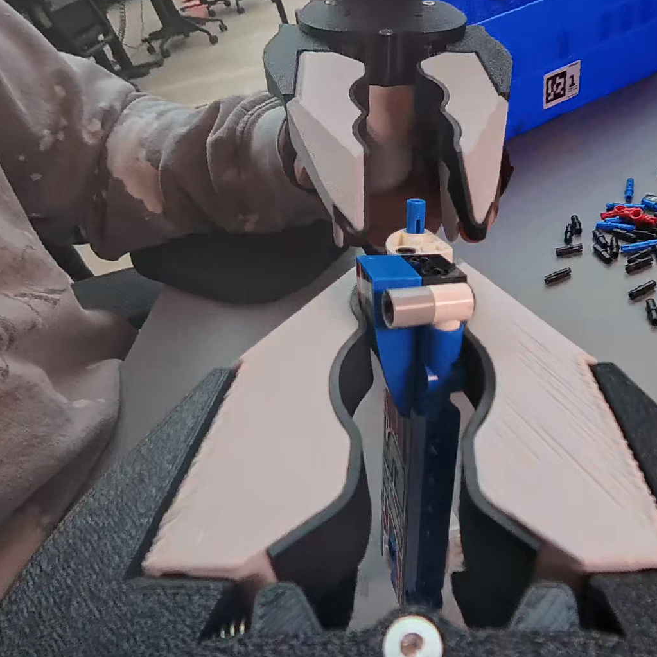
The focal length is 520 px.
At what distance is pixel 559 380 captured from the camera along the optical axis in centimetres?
8.6

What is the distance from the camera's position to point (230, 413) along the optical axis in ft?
0.293

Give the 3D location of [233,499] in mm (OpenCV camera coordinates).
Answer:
(-12, 23, 75)

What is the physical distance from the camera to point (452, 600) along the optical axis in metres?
0.185

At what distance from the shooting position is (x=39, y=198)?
1.316ft

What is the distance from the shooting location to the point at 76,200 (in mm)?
412

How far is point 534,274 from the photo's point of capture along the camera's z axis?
29.5 centimetres

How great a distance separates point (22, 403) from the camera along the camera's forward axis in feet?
0.840

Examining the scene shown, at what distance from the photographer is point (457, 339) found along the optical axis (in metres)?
0.098

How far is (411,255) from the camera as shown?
11.2 cm

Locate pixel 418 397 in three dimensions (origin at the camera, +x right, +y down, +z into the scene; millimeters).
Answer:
(20, 14, 107)
